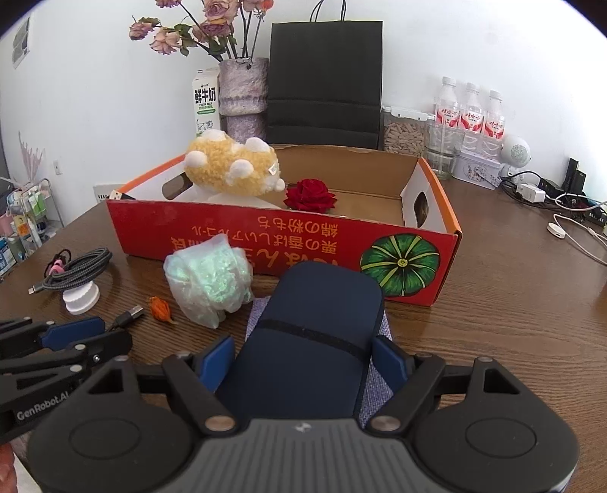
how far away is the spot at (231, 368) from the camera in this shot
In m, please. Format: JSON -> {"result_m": 0.124}
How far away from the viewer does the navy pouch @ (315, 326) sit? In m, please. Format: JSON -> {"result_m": 0.140}
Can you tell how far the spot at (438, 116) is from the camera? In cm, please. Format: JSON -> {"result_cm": 51.2}
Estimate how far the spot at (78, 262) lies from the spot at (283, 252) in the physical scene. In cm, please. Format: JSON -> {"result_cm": 25.4}
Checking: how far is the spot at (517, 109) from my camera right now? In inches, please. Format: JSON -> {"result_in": 18.0}
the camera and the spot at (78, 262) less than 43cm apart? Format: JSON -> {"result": true}
